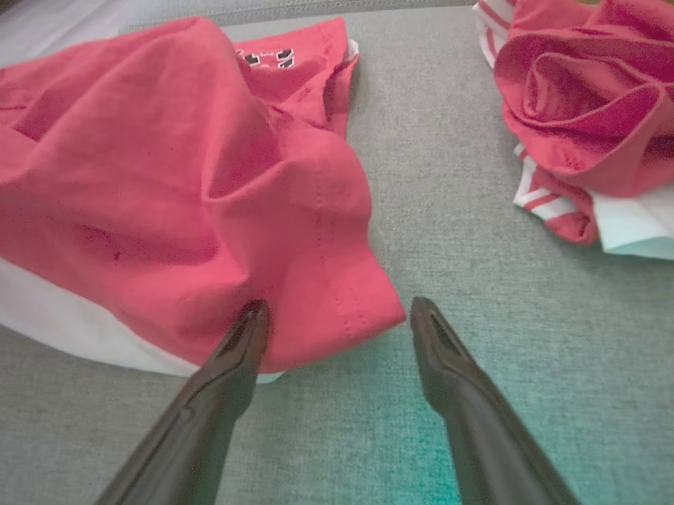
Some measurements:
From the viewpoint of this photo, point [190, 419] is 6.7 centimeters away.
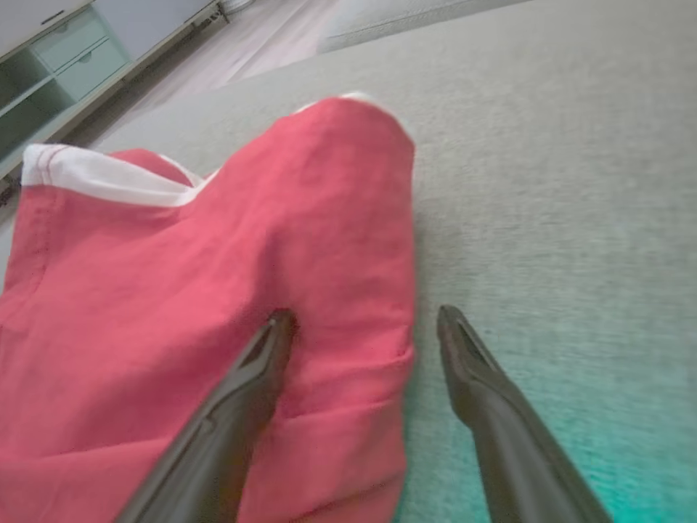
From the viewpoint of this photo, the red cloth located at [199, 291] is 11.0 centimeters away.
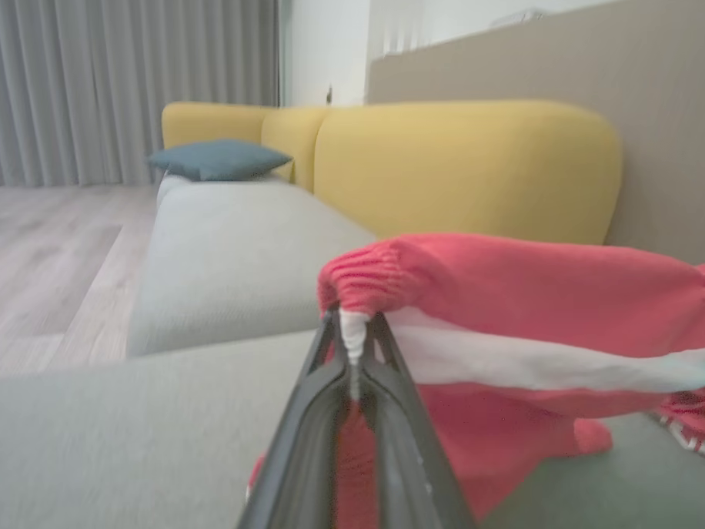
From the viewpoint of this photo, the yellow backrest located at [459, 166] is 74.5 centimeters away.
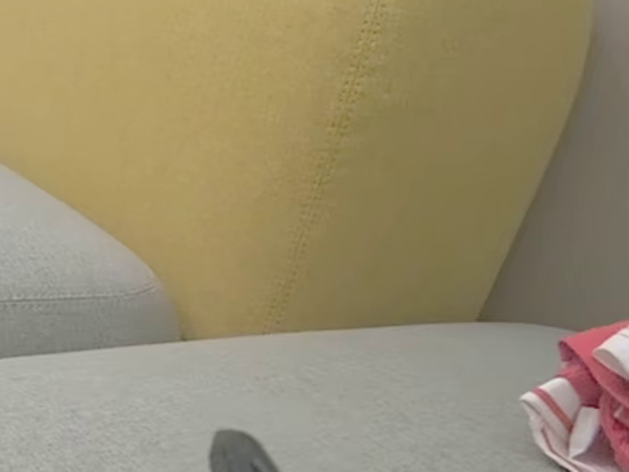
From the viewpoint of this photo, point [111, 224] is 75.6 centimeters away.
